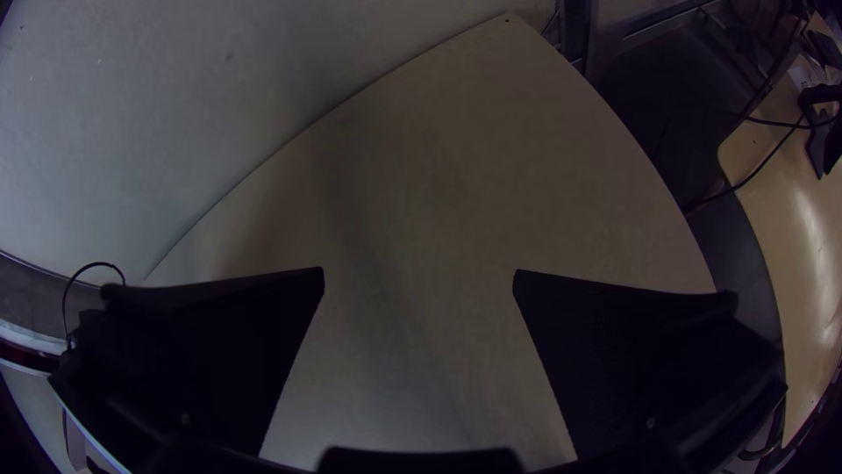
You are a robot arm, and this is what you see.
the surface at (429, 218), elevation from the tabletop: 0.00 meters
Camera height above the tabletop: 0.32 meters
